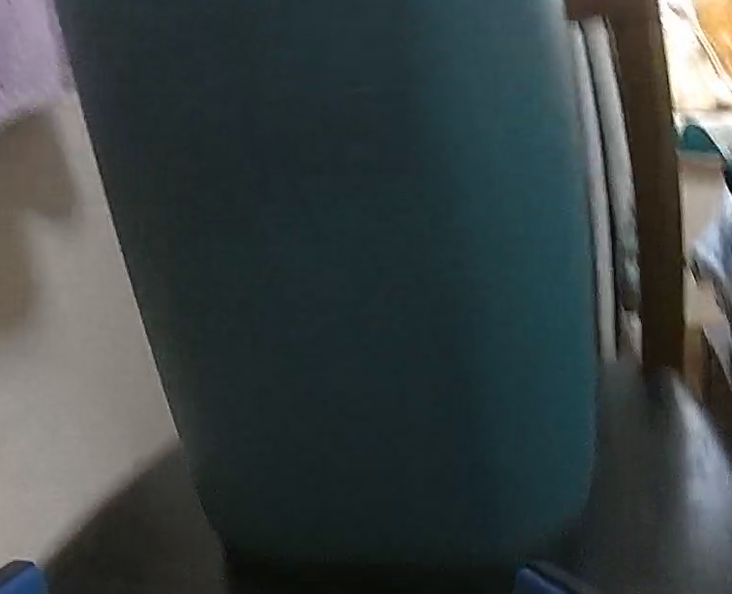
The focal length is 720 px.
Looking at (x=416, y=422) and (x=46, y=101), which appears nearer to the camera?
(x=416, y=422)

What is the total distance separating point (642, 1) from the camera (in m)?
0.480

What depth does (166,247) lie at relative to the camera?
0.989 feet

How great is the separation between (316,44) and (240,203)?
71 millimetres

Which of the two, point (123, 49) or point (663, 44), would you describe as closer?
point (123, 49)

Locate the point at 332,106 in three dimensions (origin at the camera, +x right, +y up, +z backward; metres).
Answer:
(-0.011, 0.069, -0.256)

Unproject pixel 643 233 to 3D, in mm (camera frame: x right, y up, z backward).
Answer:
(215, 54, -534)

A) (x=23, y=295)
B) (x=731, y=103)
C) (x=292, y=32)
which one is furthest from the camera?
(x=731, y=103)

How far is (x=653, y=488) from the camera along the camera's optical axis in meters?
0.347

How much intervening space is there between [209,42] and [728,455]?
34.0 cm

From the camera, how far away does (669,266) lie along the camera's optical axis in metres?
0.534

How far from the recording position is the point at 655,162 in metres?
0.515

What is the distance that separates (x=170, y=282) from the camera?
1.013ft

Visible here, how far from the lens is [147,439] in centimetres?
110.5

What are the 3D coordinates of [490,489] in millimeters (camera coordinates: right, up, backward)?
(54, -81, -299)

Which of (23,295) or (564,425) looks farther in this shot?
(23,295)

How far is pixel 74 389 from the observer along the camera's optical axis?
0.954 m

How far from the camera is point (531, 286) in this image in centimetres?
28.0

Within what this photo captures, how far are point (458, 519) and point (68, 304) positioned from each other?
2.637 feet

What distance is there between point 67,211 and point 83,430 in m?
0.316

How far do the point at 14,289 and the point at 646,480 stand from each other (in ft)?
2.606

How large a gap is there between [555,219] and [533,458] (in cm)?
10.1

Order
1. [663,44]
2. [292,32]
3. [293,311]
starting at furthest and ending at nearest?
[663,44] > [293,311] > [292,32]
